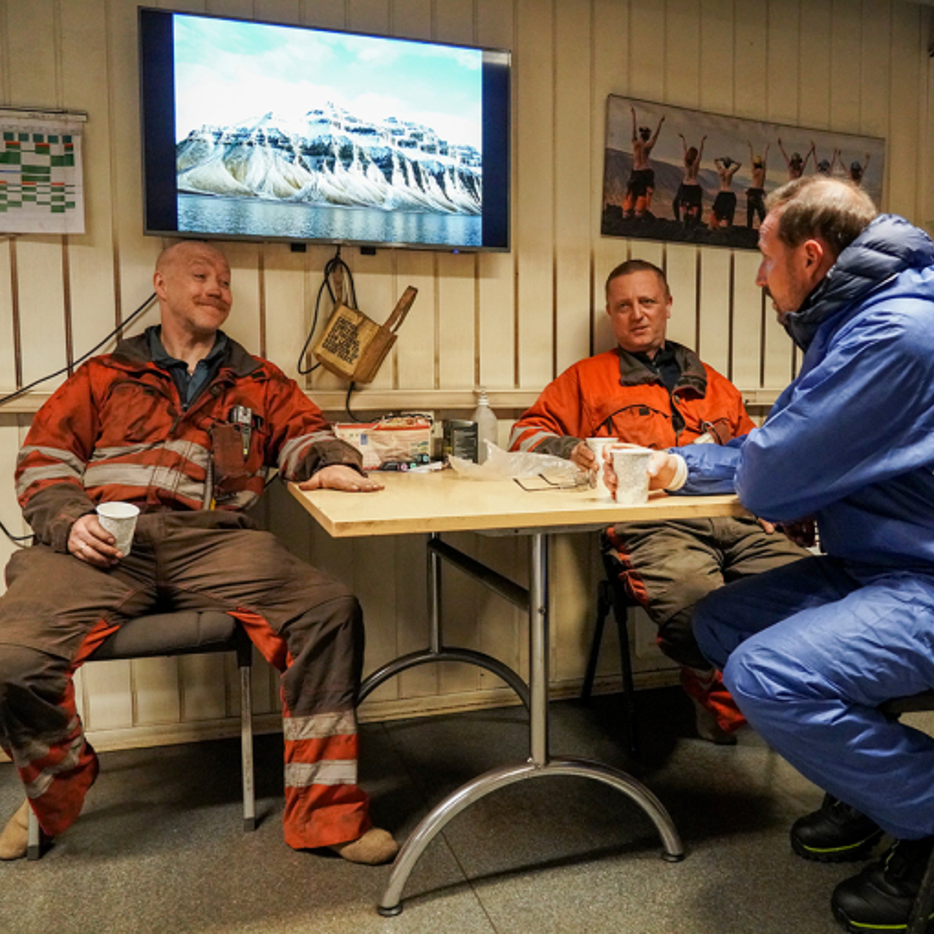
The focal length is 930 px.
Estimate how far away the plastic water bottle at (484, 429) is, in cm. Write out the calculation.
Endpoints: (479, 386), (486, 458)
Physical size ≈ 21.1 cm
Apparent size = √((486 − 479)² + (458 − 386)²) = 72 px
Depth = focal length × physical size / apparent size = 930 × 21.1 / 72 = 272.5 cm
